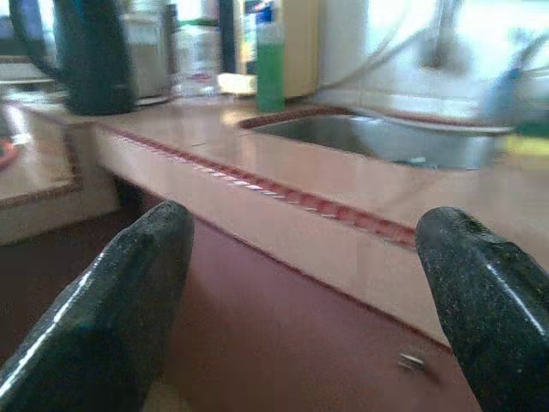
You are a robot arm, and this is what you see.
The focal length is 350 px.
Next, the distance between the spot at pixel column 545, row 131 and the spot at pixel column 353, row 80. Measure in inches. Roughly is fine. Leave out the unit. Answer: 18
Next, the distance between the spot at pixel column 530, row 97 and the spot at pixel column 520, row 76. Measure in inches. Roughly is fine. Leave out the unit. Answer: 2
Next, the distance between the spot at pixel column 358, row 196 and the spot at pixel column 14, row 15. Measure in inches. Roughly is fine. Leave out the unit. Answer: 25
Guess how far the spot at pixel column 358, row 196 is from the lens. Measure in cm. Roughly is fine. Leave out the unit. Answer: 31
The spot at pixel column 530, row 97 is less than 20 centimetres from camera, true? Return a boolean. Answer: false
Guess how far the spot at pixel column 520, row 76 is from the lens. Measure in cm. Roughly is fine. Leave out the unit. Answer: 58
